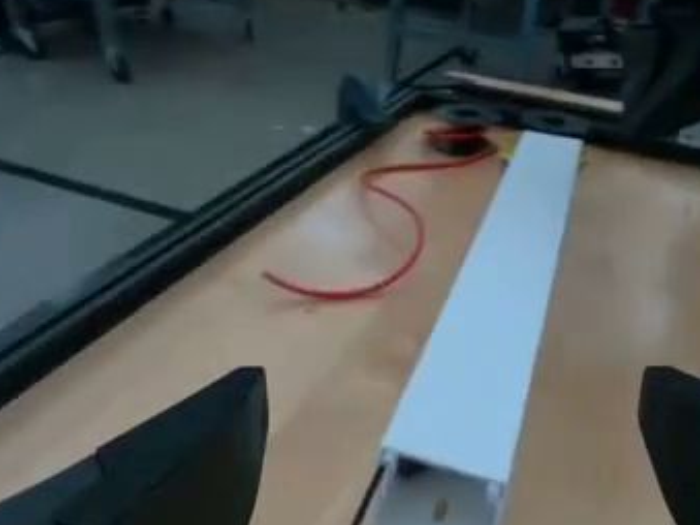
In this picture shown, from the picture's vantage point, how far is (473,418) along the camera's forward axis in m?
0.27

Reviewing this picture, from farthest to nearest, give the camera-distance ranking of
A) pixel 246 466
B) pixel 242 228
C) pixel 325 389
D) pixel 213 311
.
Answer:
pixel 242 228, pixel 213 311, pixel 325 389, pixel 246 466

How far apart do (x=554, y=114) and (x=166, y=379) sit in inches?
18.91

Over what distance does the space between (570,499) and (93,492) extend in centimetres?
27.9

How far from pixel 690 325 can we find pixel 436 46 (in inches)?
125.67

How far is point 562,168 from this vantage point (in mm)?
498

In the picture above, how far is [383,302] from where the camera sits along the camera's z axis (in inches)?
17.04

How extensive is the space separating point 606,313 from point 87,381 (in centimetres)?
31.5

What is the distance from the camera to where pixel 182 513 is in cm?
7.5

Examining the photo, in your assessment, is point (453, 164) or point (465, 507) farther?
point (453, 164)

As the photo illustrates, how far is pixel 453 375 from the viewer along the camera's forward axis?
0.963 feet

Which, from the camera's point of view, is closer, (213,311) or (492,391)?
(492,391)

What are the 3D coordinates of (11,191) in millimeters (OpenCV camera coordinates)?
(-1057, -222, 2188)

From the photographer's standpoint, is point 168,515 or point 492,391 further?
point 492,391

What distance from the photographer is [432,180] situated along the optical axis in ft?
1.97

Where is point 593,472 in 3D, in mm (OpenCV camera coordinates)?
(118, 102, 313)

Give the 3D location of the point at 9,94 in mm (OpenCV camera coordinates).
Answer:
(-1444, -716, 2980)

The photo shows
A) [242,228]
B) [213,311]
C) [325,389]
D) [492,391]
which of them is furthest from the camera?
[242,228]

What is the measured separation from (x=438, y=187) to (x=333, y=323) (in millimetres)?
226

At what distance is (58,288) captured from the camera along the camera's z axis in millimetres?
1722

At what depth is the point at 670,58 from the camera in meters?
0.39

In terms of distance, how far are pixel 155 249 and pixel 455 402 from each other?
245 millimetres

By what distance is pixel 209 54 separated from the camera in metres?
3.62
